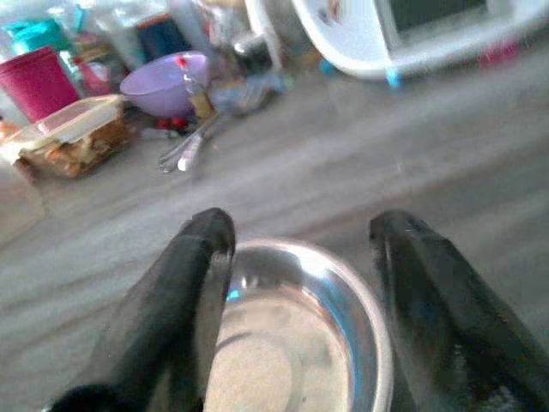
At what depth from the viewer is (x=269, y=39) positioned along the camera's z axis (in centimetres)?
53.7

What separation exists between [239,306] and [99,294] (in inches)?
4.83

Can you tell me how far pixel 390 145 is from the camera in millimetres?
295

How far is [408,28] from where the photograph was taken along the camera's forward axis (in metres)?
0.364

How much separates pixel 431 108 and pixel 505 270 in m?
0.195

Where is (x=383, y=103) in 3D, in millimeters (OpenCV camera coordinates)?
(112, -103, 361)

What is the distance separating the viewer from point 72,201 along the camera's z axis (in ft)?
1.363

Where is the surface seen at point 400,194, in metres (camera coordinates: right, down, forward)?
(0.087, -0.006, 0.243)

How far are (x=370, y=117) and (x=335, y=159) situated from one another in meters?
0.075

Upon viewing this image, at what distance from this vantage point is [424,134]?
293mm

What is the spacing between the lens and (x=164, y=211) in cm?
32.9

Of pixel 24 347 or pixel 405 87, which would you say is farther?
pixel 405 87

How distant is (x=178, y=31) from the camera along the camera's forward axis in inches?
23.61

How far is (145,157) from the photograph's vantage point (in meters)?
0.448

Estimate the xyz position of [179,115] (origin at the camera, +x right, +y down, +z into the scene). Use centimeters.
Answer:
(-13.8, -12.6, 50.2)

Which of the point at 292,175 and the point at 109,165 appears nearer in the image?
the point at 292,175

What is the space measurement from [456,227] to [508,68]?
0.229 m

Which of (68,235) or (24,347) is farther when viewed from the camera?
(68,235)

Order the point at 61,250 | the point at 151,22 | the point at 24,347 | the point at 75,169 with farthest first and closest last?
the point at 151,22, the point at 75,169, the point at 61,250, the point at 24,347

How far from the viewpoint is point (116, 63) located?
621 millimetres

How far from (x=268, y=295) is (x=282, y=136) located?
0.209 meters

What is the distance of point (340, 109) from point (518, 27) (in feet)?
0.603

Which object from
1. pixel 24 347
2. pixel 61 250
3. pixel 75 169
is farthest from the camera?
pixel 75 169
